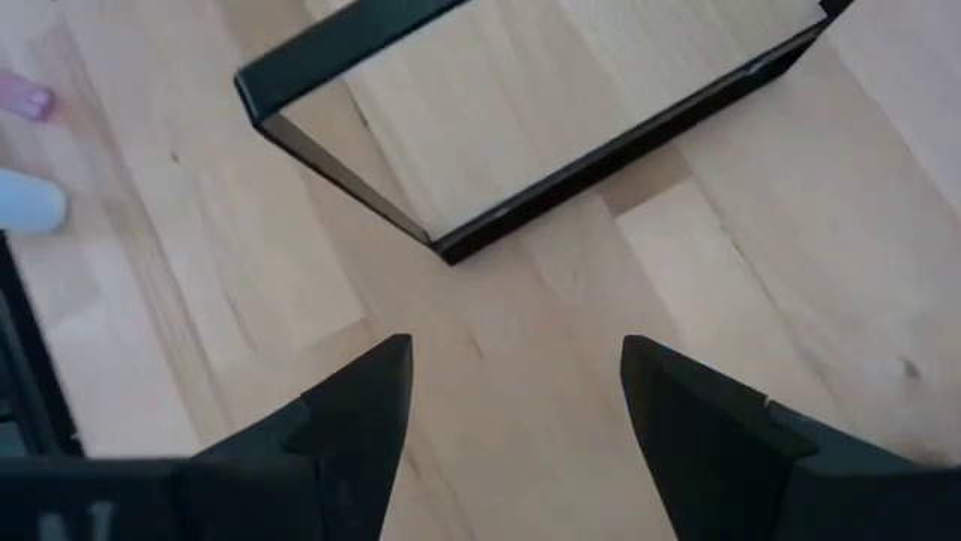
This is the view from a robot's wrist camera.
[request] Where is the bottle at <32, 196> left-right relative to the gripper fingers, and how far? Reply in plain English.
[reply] It comes to 267mm to the left.
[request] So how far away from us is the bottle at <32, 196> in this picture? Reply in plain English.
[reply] I'd say 272mm.
